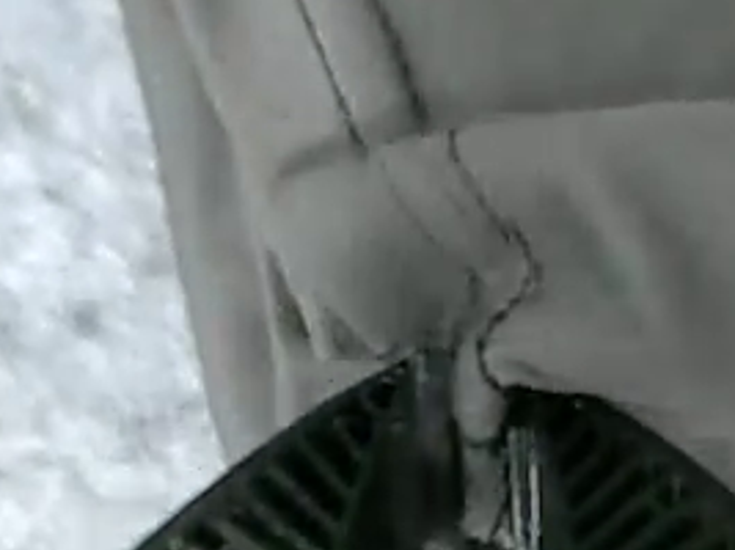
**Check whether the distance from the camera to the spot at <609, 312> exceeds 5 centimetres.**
yep

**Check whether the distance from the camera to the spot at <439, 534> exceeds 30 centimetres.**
nope

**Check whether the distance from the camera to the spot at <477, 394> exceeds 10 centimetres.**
yep

